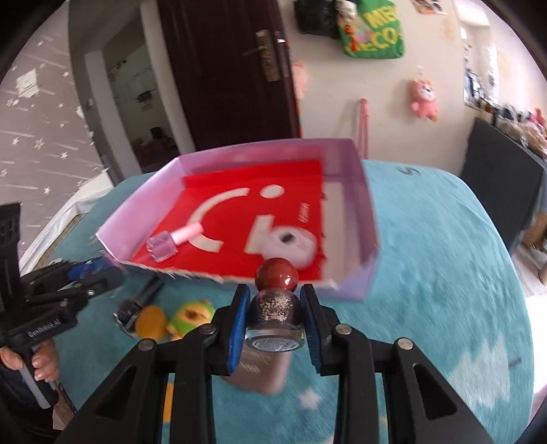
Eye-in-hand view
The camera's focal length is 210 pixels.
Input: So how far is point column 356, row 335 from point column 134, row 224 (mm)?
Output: Around 318 millimetres.
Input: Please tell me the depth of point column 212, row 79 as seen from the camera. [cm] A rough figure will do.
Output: Around 86 centimetres.
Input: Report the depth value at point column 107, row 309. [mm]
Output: Around 199 millimetres.
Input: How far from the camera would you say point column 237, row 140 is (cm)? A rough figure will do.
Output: Around 109 centimetres.
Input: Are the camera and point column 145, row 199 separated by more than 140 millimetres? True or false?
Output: True.
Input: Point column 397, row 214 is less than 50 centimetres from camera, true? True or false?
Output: True.
